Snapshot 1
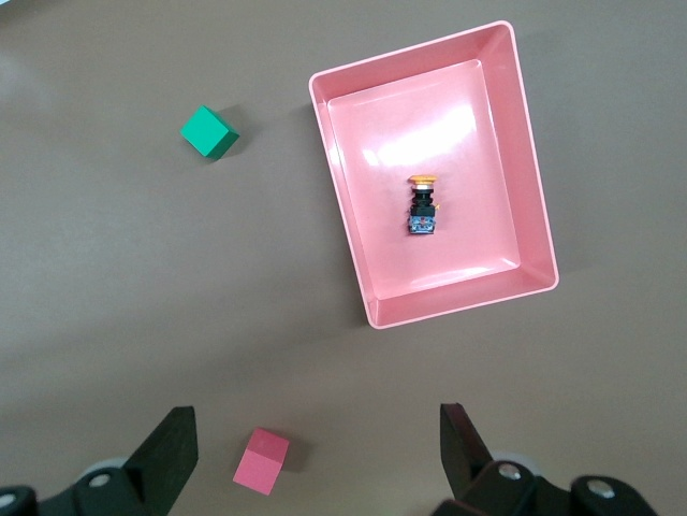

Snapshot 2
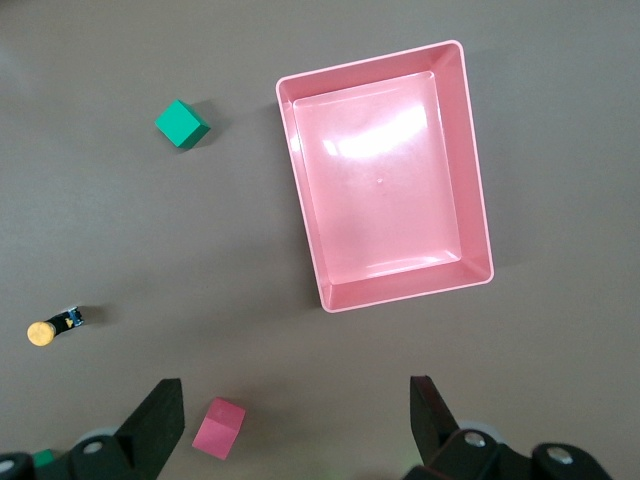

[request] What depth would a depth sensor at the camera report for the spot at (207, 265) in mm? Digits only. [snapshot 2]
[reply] 645
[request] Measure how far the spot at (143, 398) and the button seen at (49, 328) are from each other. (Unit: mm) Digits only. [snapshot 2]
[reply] 210
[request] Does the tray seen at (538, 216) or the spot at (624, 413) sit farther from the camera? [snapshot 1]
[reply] spot at (624, 413)
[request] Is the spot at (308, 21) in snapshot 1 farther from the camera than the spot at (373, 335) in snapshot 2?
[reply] No
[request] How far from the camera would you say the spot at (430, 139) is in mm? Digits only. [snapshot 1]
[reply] 587
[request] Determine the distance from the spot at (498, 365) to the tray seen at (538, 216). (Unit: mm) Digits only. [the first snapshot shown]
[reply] 246
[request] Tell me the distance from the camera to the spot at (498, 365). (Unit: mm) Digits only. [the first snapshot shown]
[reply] 636
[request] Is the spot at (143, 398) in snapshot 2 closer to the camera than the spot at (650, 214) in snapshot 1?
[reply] No
